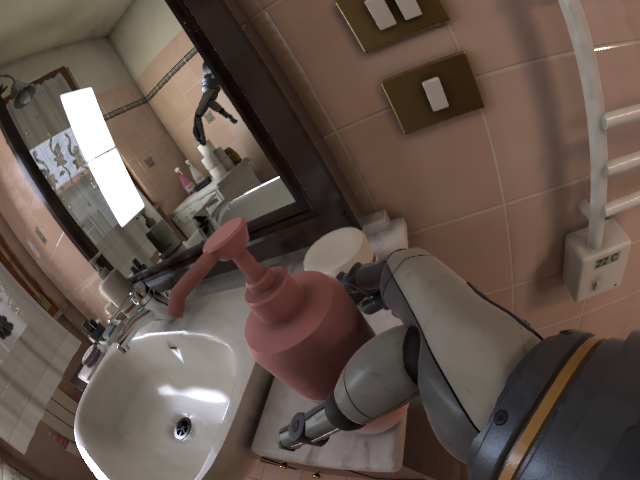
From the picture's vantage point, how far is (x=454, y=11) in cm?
23.5

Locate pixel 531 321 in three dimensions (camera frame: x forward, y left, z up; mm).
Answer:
(520, -500, -193)

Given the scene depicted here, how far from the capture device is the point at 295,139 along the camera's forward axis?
0.340m

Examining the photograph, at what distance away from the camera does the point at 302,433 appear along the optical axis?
118 millimetres

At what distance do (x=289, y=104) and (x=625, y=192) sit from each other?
1.922 ft

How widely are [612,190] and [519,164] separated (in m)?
0.217

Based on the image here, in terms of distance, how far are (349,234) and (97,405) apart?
28.69 inches

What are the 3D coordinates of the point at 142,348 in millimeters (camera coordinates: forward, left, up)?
(555, 427, -261)

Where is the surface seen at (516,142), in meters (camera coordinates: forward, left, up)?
(0.315, -0.276, 0.137)

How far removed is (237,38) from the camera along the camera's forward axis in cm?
26.7

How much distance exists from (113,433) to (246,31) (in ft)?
2.687

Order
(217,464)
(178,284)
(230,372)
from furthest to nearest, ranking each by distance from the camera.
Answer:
1. (230,372)
2. (217,464)
3. (178,284)

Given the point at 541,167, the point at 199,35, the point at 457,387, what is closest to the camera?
the point at 457,387

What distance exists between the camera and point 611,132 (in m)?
0.245

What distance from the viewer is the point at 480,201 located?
385 millimetres

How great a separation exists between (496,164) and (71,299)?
1917mm

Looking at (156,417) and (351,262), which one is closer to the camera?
(351,262)

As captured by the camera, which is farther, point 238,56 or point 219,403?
point 219,403

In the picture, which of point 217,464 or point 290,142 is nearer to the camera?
point 217,464

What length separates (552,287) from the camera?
0.448 m

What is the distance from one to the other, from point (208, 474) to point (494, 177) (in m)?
0.519

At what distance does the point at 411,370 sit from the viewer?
0.085 metres

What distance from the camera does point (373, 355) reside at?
0.309 feet
